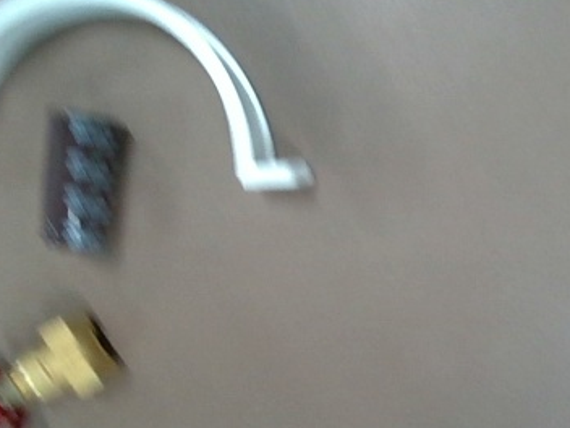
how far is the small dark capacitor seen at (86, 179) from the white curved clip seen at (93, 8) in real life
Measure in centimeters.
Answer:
7.8 cm
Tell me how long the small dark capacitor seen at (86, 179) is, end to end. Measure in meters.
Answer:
0.062 m
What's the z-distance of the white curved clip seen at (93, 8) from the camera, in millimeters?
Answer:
285 mm
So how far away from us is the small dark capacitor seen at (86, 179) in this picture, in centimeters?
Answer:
28.4 cm
